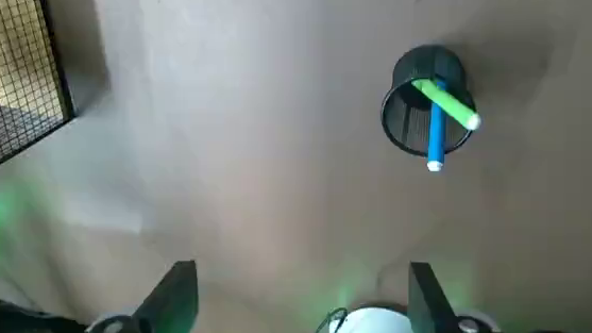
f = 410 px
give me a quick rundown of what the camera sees A plain, light grey-brown surface with a black mesh cup at the upper right holding a green and a blue marker. Part of a wire mesh item with a black rim shows at the top left edge. Dark gripper fingers, a white rounded object and a thin cable are along the bottom, with some green light on the surface.
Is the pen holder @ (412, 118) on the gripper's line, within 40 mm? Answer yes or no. No
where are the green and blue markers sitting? in the black mesh cup
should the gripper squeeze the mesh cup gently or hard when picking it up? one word Gently
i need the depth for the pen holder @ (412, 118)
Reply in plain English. I'd estimate 479 mm.
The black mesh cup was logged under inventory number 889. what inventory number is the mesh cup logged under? The mesh cup is logged under inventory number 889.
